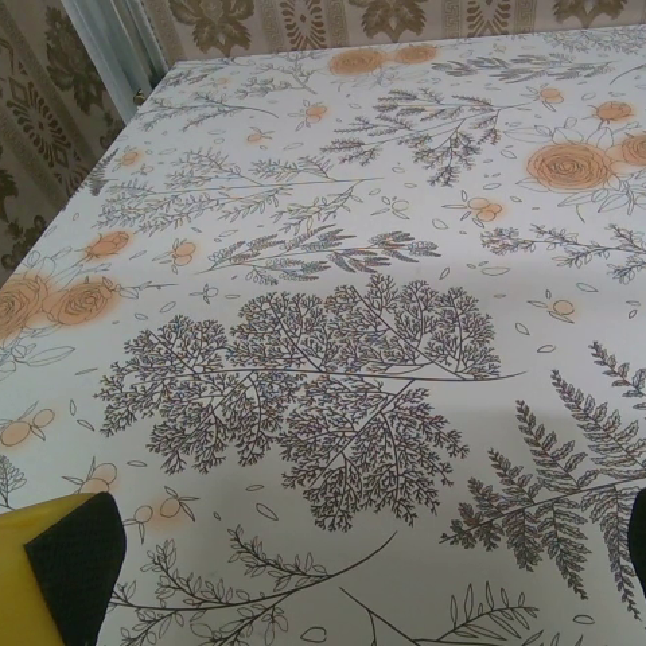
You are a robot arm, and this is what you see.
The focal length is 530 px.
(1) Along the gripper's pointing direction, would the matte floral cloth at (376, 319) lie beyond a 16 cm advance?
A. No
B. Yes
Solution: A
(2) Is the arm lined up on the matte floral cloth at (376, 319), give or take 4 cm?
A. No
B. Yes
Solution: B
